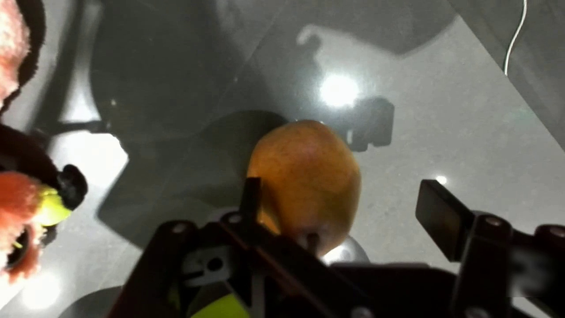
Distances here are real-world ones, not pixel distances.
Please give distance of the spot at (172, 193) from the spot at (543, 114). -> The estimated distance from the spot at (543, 114) to the spot at (172, 193) is 213.9 cm.
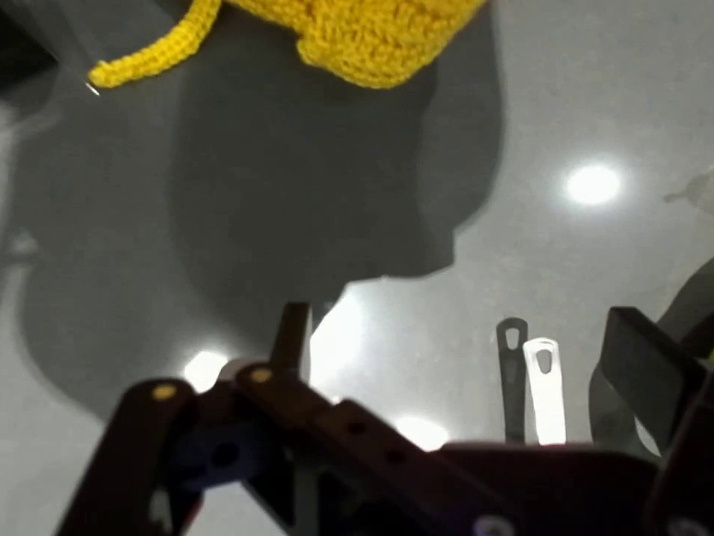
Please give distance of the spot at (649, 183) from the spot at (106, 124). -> The estimated distance from the spot at (106, 124) to the spot at (649, 183) is 32.4 cm.
